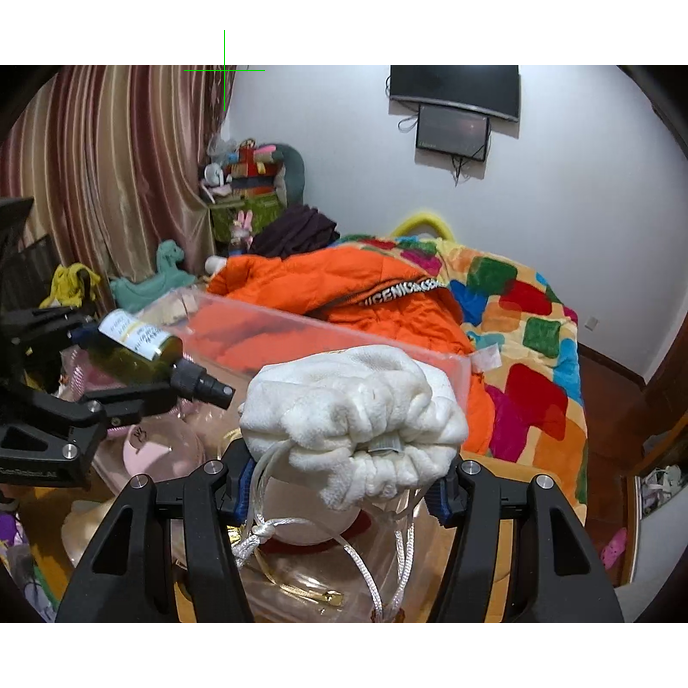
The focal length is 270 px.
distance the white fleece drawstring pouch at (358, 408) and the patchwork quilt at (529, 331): The estimated distance from the patchwork quilt at (529, 331) to the white fleece drawstring pouch at (358, 408) is 24.3 inches.
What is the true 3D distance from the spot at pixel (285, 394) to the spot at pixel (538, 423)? The distance separating the spot at pixel (285, 394) and the spot at pixel (538, 423) is roughly 18.4 inches.
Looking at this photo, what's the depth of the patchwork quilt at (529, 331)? In this image, the depth of the patchwork quilt at (529, 331) is roughly 19.7 inches.
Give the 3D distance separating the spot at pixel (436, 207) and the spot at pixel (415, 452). The real-world distance between the spot at pixel (436, 207) and the spot at pixel (415, 452) is approximately 65.0 inches.
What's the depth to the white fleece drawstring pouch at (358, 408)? From the look of it, the white fleece drawstring pouch at (358, 408) is 2.6 inches from the camera.
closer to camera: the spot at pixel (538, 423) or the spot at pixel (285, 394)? Depth-wise, of the spot at pixel (538, 423) and the spot at pixel (285, 394), the nearer is the spot at pixel (285, 394).
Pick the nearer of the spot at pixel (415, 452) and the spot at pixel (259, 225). Of the two, the spot at pixel (415, 452) and the spot at pixel (259, 225), the one nearest the camera is the spot at pixel (415, 452).
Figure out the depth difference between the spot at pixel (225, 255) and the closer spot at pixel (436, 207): Subtracting the depth of the spot at pixel (436, 207) from that of the spot at pixel (225, 255) gives 14.5 inches.
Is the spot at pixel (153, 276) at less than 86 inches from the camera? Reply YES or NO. YES
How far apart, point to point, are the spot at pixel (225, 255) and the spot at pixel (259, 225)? Between the spot at pixel (225, 255) and the spot at pixel (259, 225), the distance is 16.7 inches.
